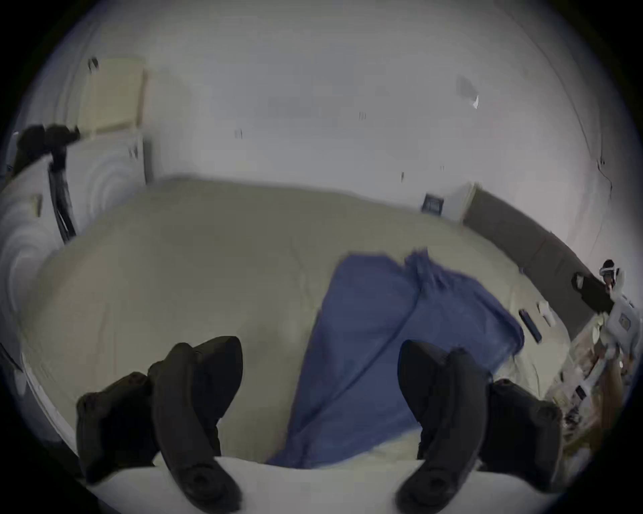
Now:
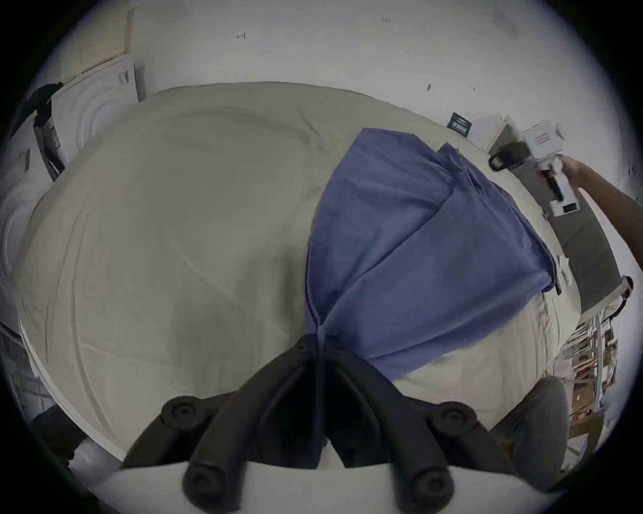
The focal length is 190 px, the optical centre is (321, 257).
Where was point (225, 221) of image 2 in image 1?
[253, 359]
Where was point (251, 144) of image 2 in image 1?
[260, 274]
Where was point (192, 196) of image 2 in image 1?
[220, 331]
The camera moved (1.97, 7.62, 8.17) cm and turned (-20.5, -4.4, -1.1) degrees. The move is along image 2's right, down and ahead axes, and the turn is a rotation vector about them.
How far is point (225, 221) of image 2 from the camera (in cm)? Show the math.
Same point in image 1: (253, 359)
Lens distortion: too large to triangulate
Depth ~ 15.8 cm
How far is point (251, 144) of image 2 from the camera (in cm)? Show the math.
Same point in image 1: (260, 274)
Lens distortion: too large to triangulate
Depth ~ 22.7 cm
